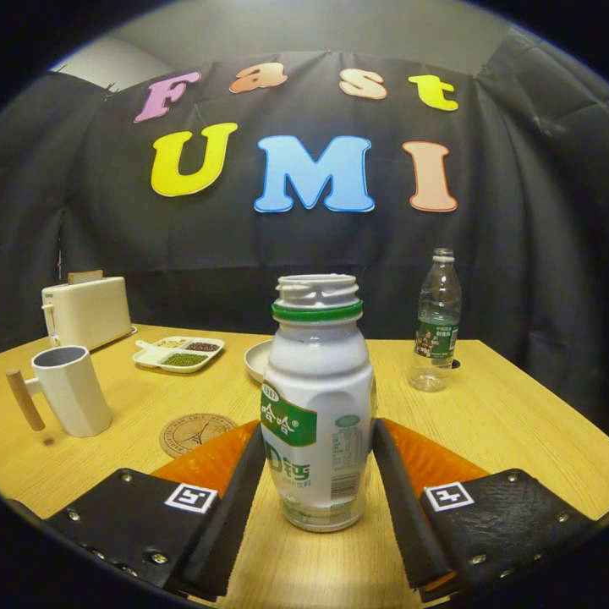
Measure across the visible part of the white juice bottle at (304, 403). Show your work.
Actual span ≈ 4.9 cm
Edge pixels: (260, 403), (375, 403)
Span in the image = 375 − 260 = 115 px
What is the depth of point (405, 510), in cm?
6.6
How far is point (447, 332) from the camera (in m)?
0.343
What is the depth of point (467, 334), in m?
0.798
